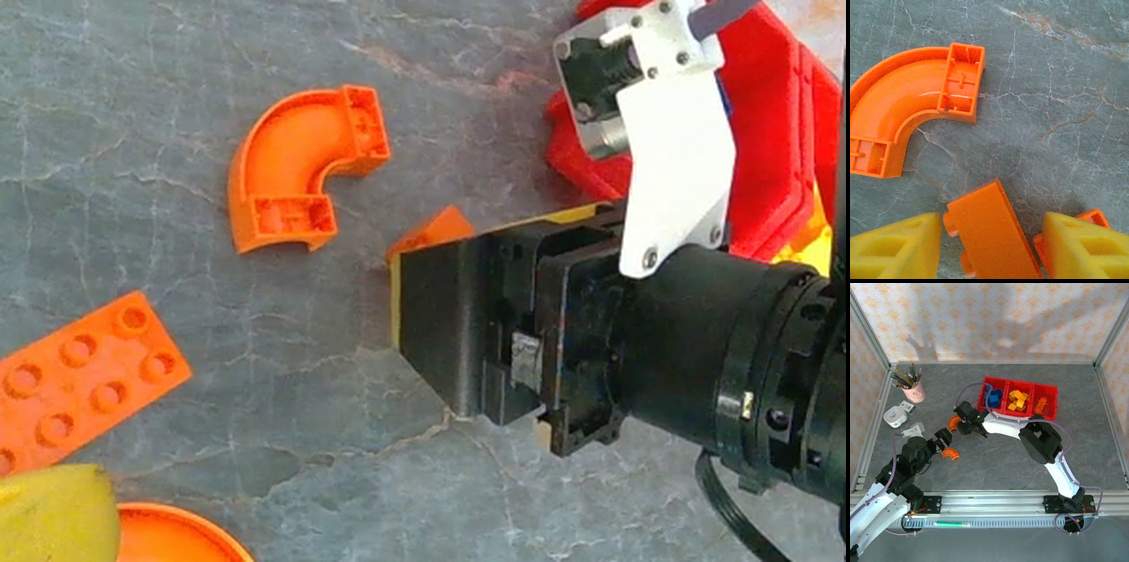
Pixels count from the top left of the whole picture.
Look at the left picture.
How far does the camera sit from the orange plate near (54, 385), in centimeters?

20.4 centimeters

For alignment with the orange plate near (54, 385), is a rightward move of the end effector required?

No

